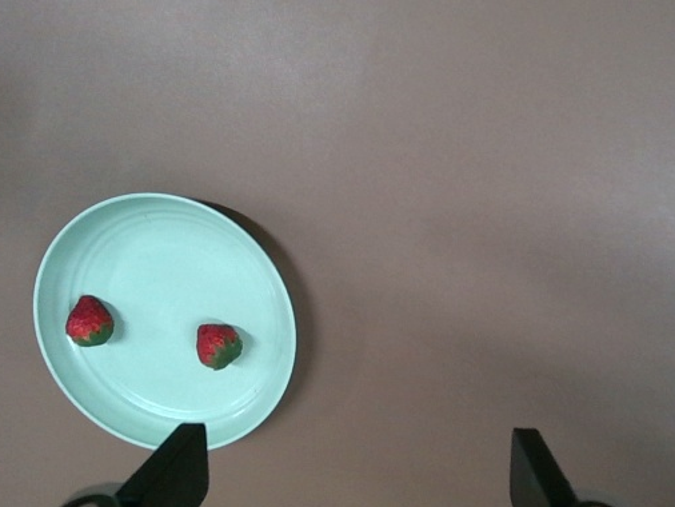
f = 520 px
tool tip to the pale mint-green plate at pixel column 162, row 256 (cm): 28.1
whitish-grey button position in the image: No whitish-grey button in view.
